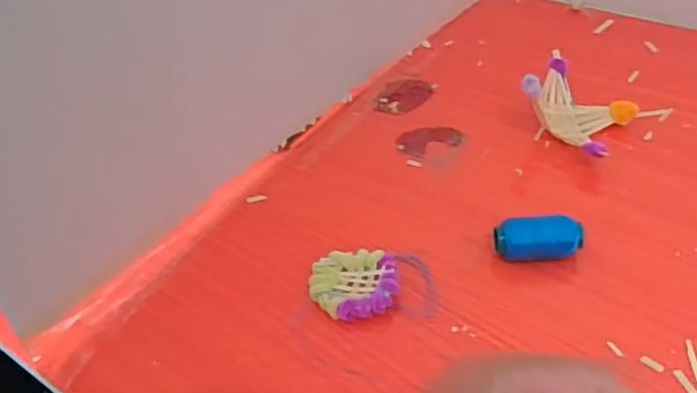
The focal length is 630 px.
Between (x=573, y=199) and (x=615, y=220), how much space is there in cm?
3.4

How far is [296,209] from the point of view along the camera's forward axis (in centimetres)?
47.8

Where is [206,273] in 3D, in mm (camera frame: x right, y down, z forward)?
(-100, 54, 442)

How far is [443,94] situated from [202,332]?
304mm

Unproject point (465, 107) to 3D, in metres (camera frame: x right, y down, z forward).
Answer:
(0.103, -0.078, 0.553)

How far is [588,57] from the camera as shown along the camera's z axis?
1.948 feet

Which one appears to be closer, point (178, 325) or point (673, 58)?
point (178, 325)

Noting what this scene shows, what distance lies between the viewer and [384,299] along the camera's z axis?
394mm

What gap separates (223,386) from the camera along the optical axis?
1.223ft

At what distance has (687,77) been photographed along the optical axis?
0.561 m

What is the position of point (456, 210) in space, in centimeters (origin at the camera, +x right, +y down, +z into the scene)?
(8.0, 1.0, 46.4)

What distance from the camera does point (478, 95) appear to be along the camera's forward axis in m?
0.563

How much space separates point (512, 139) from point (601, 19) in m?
0.217

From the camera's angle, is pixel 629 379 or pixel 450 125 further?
pixel 450 125

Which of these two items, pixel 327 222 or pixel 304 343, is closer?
pixel 304 343

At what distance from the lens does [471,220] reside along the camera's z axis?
1.493 ft

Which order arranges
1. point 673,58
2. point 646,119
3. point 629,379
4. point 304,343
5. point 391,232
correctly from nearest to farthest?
1. point 629,379
2. point 304,343
3. point 391,232
4. point 646,119
5. point 673,58

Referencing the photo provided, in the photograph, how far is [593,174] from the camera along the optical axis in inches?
18.88

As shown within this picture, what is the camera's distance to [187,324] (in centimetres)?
41.1

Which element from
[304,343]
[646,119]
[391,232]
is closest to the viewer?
[304,343]

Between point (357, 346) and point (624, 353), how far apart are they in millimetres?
156

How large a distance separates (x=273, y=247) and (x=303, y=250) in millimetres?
23

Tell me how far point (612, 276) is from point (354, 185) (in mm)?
196
